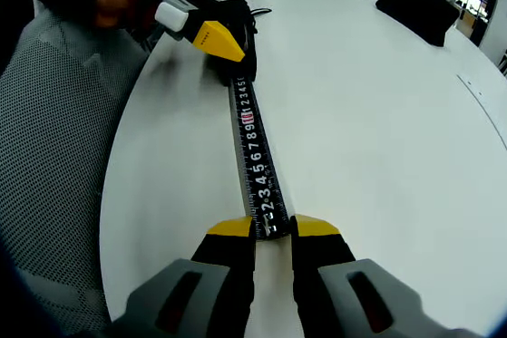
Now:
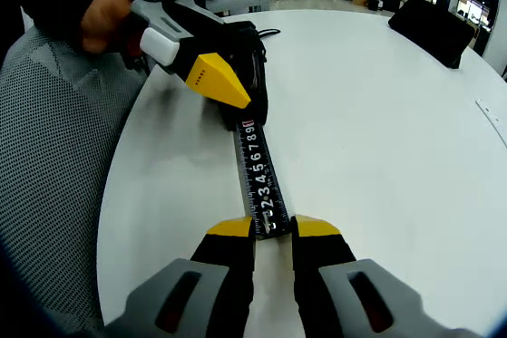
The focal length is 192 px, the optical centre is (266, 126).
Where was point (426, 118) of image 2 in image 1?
[406, 84]
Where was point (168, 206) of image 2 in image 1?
[171, 151]
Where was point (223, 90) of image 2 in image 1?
[223, 48]
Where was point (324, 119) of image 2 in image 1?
[308, 79]
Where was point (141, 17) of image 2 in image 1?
out of view
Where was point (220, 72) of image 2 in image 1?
[221, 33]
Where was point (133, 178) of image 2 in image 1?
[140, 133]
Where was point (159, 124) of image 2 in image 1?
[163, 89]
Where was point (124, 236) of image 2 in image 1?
[129, 184]
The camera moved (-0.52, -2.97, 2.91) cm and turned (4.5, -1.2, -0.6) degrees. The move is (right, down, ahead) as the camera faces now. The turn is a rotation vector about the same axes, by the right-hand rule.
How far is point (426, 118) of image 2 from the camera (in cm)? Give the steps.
Same point in image 1: (406, 84)
Lens distortion: too large to triangulate
Depth ≈ 18.0 cm
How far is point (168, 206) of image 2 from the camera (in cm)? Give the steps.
Same point in image 1: (171, 151)
Lens distortion: too large to triangulate
Depth ≈ 13.1 cm
